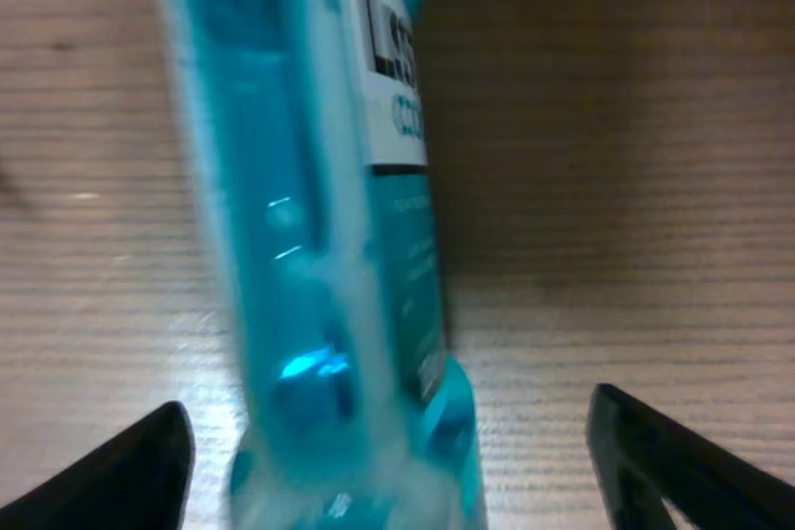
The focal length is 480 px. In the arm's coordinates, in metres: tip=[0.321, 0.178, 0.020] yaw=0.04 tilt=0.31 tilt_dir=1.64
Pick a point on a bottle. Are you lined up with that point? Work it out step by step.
Bottle: pixel (357, 458)
Going straight down, the gripper lands at: (378, 380)
Gap right in the picture ≈ -0.001 m
Gap up in the picture ≈ 0.016 m, after correcting for the viewing angle (in raw pixels, the point is below the landing spot)
Picture right, in the arm's axes = (cos(yaw), sin(yaw)) = (cos(0.04), sin(0.04)) = (0.999, 0.040)
Picture up, in the arm's axes = (-sin(yaw), cos(yaw)) = (-0.040, 0.999)
Move = gap right × picture right + gap up × picture up = -0.001 × (0.999, 0.040) + 0.016 × (-0.040, 0.999) = (-0.002, 0.016) m
Goal = tip + move = (0.321, 0.178) + (-0.002, 0.016) = (0.319, 0.194) m
Distance to move = √((-0.002)² + 0.016²) = 0.016 m
Lined up (within 0.02 m)? 0.016 < 0.02, so yes
